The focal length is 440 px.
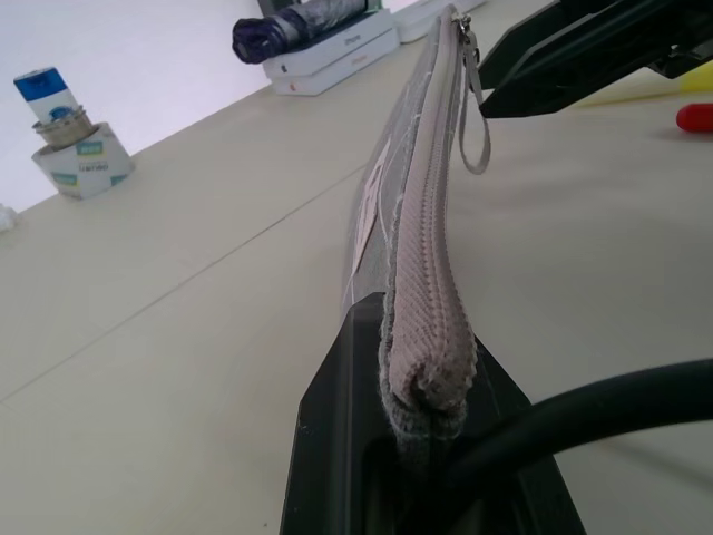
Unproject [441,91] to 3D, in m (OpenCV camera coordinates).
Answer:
(0.024, -0.050, 0.122)

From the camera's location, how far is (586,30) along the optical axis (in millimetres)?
155

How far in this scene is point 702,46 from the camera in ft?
0.491

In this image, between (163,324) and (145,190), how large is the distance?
0.274 metres

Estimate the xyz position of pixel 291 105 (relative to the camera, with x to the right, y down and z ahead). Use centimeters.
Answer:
(-8.3, -21.6, 57.4)

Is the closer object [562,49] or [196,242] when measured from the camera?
[562,49]

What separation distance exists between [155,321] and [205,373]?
0.076 m

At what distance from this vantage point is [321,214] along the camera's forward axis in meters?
0.325

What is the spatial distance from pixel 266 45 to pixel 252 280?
394 millimetres

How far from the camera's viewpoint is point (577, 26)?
6.27 inches

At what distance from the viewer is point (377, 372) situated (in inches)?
2.56

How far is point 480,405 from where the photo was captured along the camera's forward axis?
63 millimetres

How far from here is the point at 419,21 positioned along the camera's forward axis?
2.056 ft

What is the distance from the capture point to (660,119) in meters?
0.285

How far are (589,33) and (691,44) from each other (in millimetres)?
33

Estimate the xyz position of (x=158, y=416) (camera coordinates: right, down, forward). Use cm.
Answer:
(-9.4, 7.1, 21.0)

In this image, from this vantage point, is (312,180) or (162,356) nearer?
(162,356)

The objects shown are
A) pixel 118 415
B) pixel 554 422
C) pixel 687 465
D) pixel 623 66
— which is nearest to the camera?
pixel 554 422

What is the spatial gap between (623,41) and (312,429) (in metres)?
0.167

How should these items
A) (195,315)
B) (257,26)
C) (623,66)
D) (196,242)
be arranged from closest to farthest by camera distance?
(623,66)
(195,315)
(196,242)
(257,26)

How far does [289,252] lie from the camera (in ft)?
0.976

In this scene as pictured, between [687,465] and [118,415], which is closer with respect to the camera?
[687,465]

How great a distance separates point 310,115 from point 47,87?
28.7 centimetres
